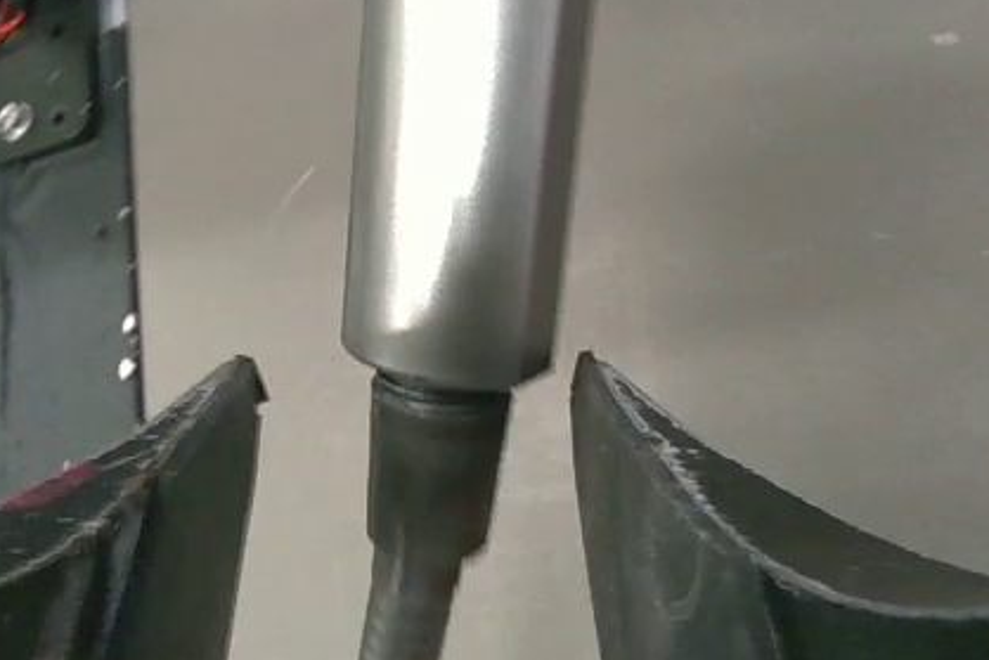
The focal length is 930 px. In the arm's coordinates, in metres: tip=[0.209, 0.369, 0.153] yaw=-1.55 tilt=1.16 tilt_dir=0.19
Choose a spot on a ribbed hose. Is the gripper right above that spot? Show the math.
Ribbed hose: pixel (408, 592)
Going straight down, the gripper lands at: (419, 384)
Gap right in the image ≈ -0.004 m
Gap up in the image ≈ -0.033 m
Image right, in the arm's axes = (cos(yaw), sin(yaw)) = (cos(-1.55), sin(-1.55)) = (0.021, -1.000)
Image up, in the arm's axes = (-sin(yaw), cos(yaw)) = (1.000, 0.021)
Move = gap right × image right + gap up × image up = -0.004 × (0.021, -1.000) + (-0.033) × (1.000, 0.021) = (-0.033, 0.003) m
Goal = tip + move = (0.209, 0.369) + (-0.033, 0.003) = (0.176, 0.372) m
Length of the move = √((-0.033)² + 0.003²) = 0.033 m
Lined up (within 0.02 m)? 0.033 ≥ 0.02, so no
